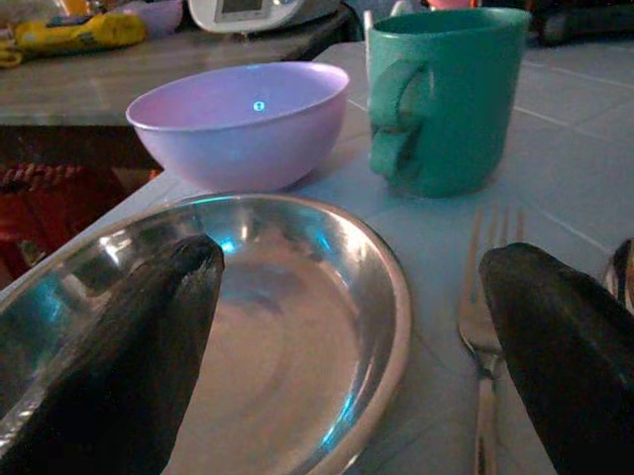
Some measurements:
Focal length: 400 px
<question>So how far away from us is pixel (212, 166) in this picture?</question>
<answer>Along the camera's viewing axis, pixel (212, 166) is 0.211 m out.</answer>
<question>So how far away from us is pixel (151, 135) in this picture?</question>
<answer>Along the camera's viewing axis, pixel (151, 135) is 0.211 m out.</answer>
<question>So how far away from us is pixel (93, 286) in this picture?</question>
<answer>Along the camera's viewing axis, pixel (93, 286) is 0.180 m out.</answer>
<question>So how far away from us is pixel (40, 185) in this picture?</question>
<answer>Along the camera's viewing axis, pixel (40, 185) is 0.916 m out.</answer>
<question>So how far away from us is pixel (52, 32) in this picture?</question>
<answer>Along the camera's viewing axis, pixel (52, 32) is 0.841 m out.</answer>
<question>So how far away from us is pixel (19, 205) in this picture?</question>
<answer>Along the camera's viewing axis, pixel (19, 205) is 0.898 m out.</answer>
